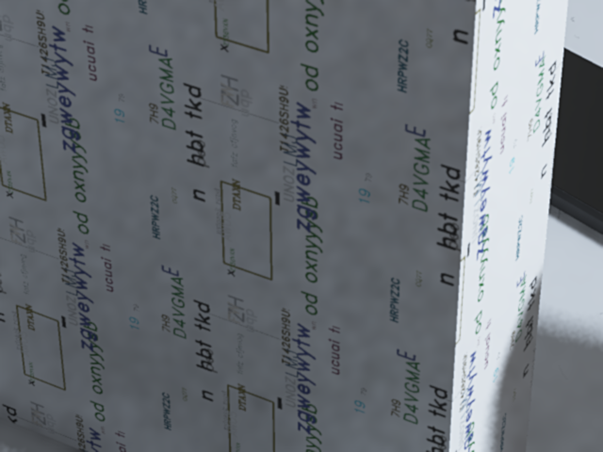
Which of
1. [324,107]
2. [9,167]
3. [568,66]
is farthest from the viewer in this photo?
[568,66]

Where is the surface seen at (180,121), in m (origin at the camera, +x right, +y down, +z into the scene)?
(-0.029, -0.025, 0.495)

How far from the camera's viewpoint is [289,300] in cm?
51.1

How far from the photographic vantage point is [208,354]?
1.767 feet

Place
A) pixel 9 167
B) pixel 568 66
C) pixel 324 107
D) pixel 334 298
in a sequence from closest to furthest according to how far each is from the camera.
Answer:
pixel 324 107
pixel 334 298
pixel 9 167
pixel 568 66

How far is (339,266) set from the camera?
49.5 centimetres

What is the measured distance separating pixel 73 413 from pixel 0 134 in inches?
3.74

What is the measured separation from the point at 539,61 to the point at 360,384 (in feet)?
0.313

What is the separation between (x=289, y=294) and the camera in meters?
0.510

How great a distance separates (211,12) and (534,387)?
0.642ft

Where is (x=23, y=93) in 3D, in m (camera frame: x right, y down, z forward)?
(-0.071, -0.034, 0.517)

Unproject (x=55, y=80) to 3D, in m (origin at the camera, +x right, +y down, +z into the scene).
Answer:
(-0.062, -0.036, 0.508)

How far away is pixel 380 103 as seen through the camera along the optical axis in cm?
46.0

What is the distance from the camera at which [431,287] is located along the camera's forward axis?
1.589 ft

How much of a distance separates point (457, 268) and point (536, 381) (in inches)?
5.77

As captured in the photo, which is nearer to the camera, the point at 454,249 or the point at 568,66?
the point at 454,249

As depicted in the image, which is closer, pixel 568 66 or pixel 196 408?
pixel 196 408

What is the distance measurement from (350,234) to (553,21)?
7.0 centimetres

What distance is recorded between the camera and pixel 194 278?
0.524 meters

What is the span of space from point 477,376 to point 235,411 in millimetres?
71

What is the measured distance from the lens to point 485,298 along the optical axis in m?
0.502

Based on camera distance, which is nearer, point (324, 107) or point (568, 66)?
point (324, 107)

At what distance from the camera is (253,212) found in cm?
50.0
